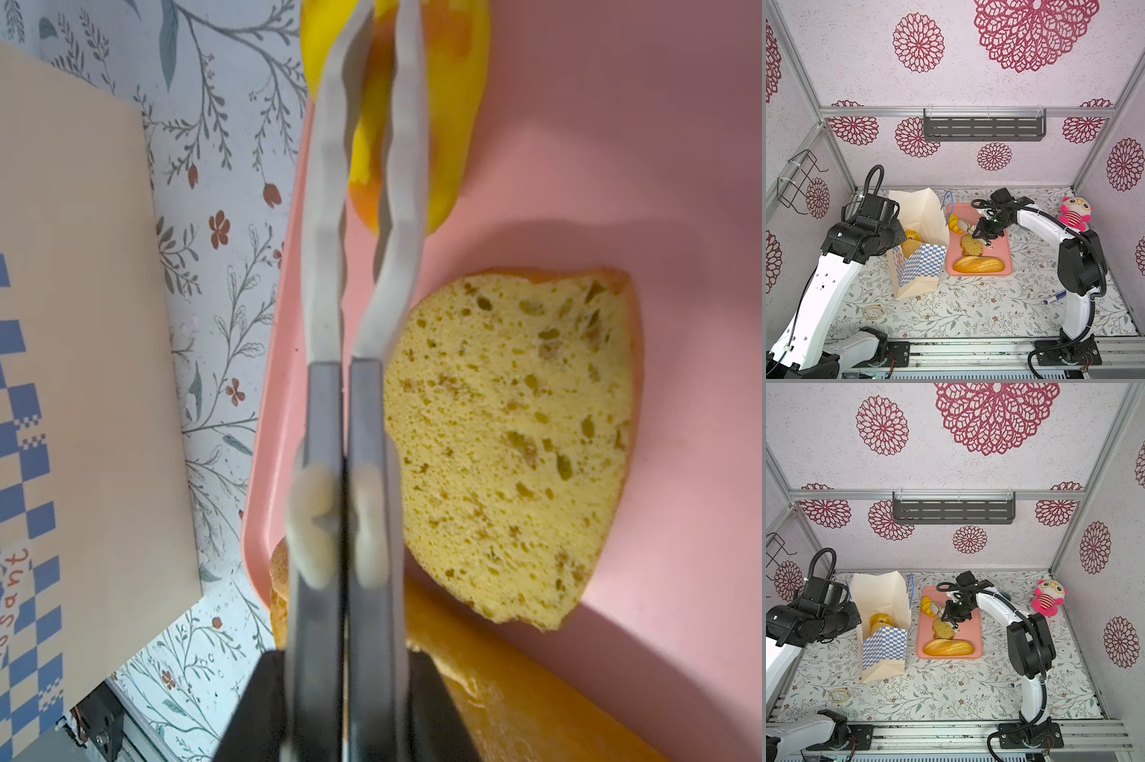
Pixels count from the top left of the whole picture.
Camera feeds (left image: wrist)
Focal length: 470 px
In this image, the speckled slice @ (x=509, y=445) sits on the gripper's right.
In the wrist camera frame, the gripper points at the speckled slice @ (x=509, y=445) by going up.
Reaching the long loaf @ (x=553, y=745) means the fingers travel 2.6 inches right, 2.6 inches down and 1.0 inches forward.
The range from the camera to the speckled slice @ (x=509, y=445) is 6.0 inches.
